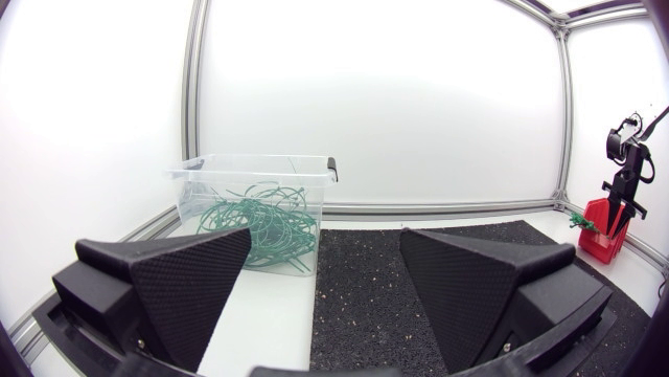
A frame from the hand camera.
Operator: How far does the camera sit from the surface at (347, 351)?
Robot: 0.201 m
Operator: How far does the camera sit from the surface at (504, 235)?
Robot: 0.446 m
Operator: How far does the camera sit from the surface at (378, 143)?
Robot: 0.613 m
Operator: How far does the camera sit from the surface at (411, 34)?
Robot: 0.550 m
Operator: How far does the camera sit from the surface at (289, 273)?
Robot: 0.362 m
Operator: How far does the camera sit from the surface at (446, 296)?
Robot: 0.070 m
